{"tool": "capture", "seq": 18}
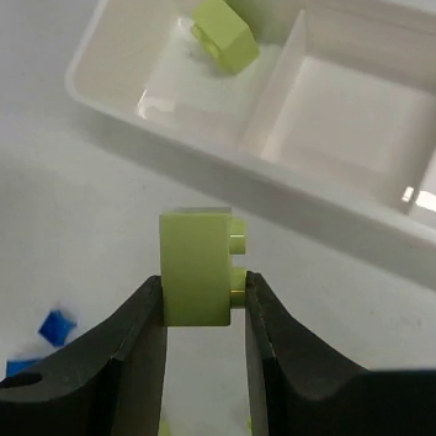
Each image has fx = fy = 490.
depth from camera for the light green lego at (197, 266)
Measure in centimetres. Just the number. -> 13.3
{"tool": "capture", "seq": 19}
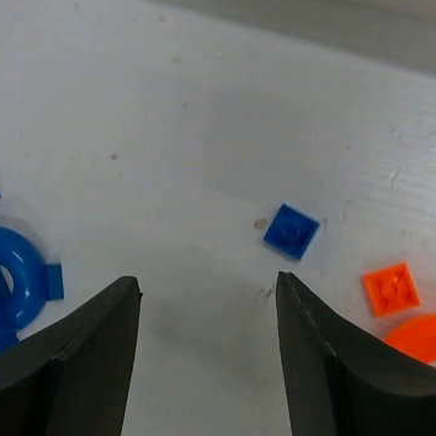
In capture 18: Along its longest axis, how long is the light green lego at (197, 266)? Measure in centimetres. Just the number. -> 3.2
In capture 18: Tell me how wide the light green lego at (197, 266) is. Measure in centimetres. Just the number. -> 2.1
